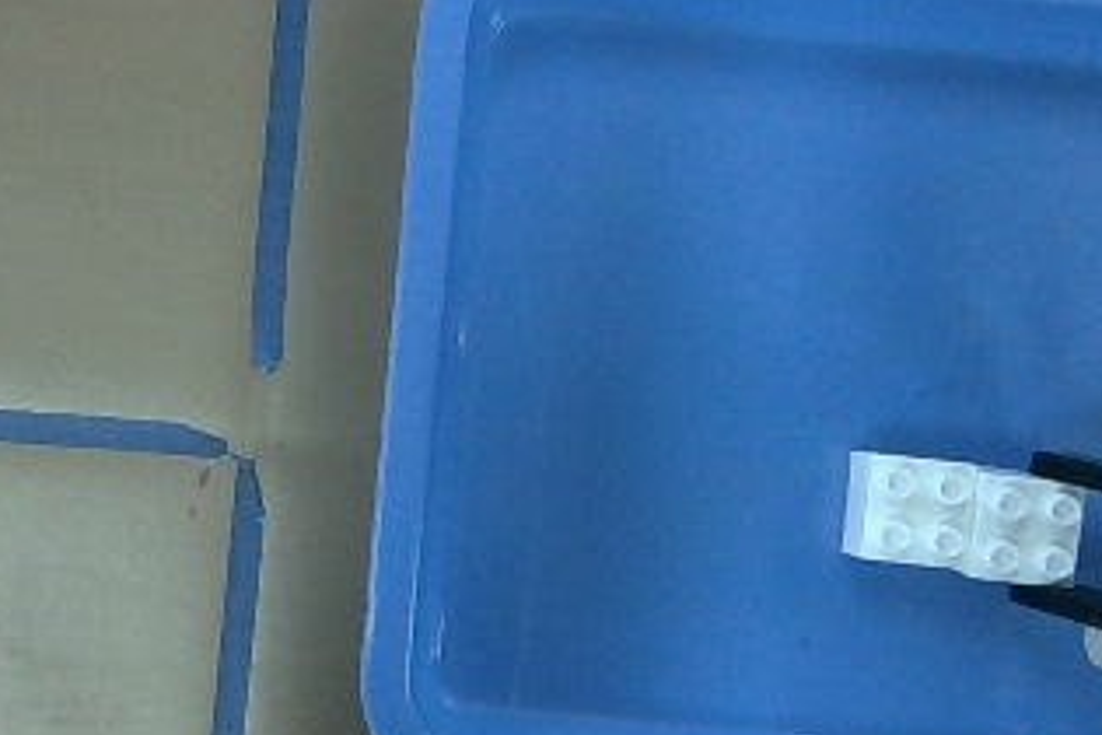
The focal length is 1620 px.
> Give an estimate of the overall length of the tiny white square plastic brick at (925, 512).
6.9 centimeters
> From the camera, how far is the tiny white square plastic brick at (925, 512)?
48.8 centimeters
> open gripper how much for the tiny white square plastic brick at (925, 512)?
3.2 centimeters
